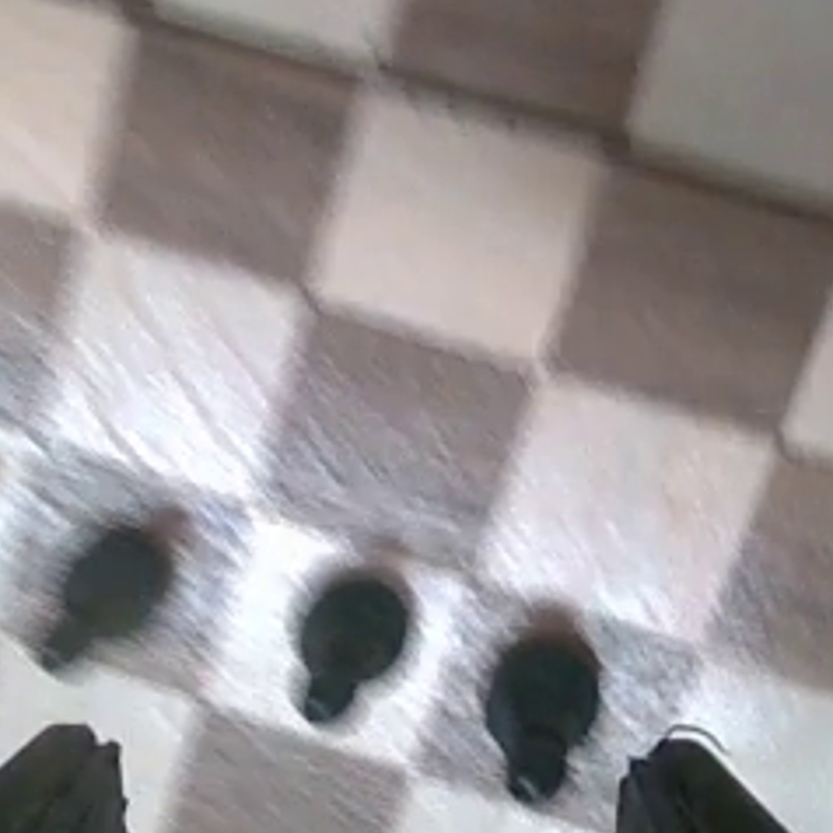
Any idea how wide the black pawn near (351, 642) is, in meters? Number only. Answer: 0.013
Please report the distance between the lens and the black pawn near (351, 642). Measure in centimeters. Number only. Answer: 17.1
